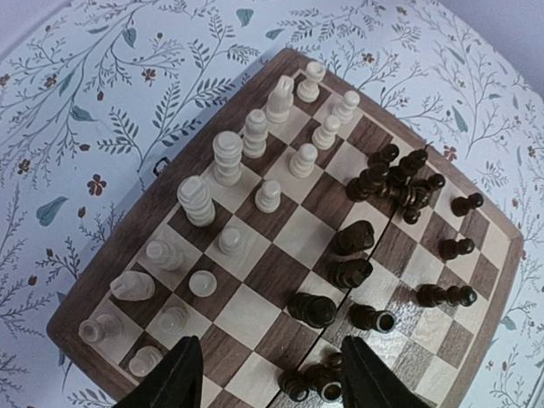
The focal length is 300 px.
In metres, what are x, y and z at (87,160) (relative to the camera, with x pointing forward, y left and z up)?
(0.206, 0.146, 0.034)

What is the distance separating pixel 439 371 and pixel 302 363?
0.108 metres

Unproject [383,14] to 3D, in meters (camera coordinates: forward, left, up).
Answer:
(0.299, -0.136, 0.230)

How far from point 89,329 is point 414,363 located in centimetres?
20.6

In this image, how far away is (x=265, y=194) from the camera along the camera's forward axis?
16.6 centimetres

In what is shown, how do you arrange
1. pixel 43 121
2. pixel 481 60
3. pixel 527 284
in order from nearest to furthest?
pixel 43 121 → pixel 527 284 → pixel 481 60

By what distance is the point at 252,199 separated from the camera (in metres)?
0.190

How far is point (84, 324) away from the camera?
128 mm

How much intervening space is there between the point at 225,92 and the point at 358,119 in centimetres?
11.1

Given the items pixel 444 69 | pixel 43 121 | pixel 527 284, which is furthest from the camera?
pixel 444 69

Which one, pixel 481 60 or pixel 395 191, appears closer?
pixel 395 191

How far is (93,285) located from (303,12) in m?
0.318

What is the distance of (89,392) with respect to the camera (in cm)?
16.2

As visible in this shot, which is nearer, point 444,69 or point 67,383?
point 67,383

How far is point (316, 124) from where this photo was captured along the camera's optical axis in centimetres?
21.2

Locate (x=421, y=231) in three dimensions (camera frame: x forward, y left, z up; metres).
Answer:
(0.201, -0.109, -0.020)

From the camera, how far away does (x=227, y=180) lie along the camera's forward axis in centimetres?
18.2

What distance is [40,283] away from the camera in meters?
0.176

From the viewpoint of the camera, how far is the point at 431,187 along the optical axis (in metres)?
0.188

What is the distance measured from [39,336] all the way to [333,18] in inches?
16.02

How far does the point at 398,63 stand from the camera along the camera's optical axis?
277 mm

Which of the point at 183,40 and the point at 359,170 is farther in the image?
the point at 183,40

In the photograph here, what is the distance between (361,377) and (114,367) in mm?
153
